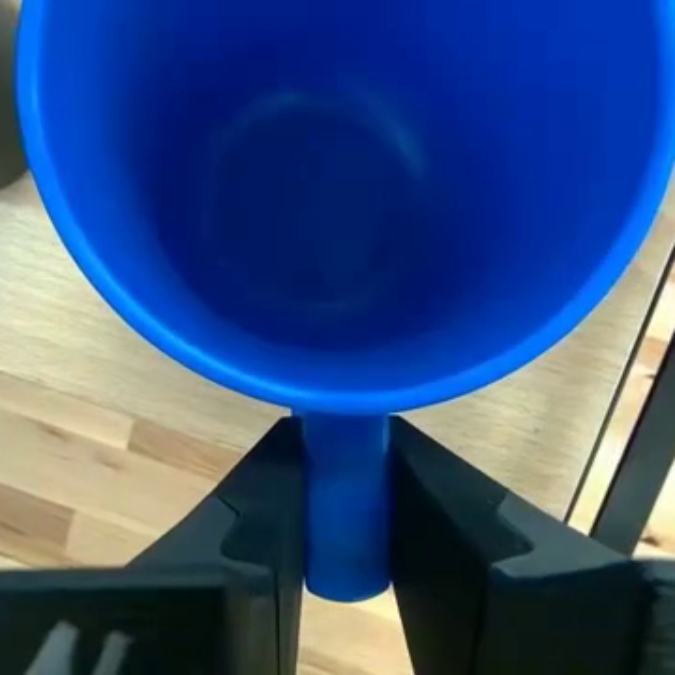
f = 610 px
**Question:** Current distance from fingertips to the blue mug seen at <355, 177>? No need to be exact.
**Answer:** 6 cm

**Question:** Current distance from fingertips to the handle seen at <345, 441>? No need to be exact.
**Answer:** 2 cm

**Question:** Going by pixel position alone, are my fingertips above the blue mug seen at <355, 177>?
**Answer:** no

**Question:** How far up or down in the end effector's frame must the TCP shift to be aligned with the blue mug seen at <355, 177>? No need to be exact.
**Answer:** up by 4 cm

